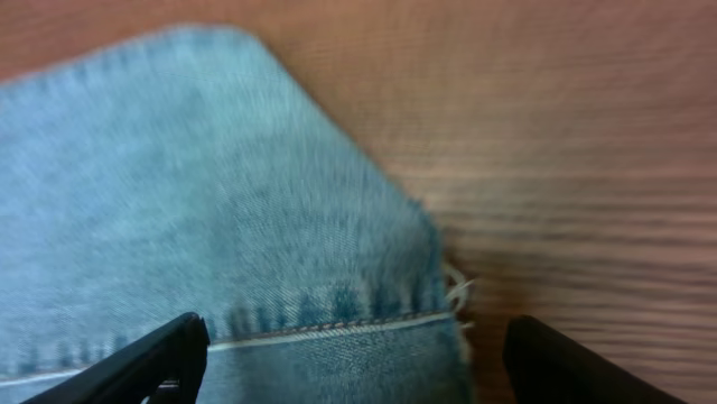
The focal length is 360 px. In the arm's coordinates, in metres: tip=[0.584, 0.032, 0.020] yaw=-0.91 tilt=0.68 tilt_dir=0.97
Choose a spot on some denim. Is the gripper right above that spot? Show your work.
Denim: at (195, 201)
Where the gripper would land: (370, 324)
Offset right in the image ≈ -0.072 m
Offset up in the image ≈ 0.043 m
Image right, in the arm's axes = (cos(yaw), sin(yaw)) = (cos(-0.91), sin(-0.91)) = (0.614, -0.790)
Image up, in the arm's axes = (-sin(yaw), cos(yaw)) = (0.790, 0.614)
Move = offset right · image right + offset up · image up = -0.072 · (0.614, -0.790) + 0.043 · (0.790, 0.614) = (-0.010, 0.083) m
Goal = tip + move = (0.584, 0.032) + (-0.010, 0.083) = (0.574, 0.115) m
Distance to move = √((-0.010)² + 0.083²) = 0.084 m
Lined up (within 0.02 m)? 0.084 ≥ 0.02, so no
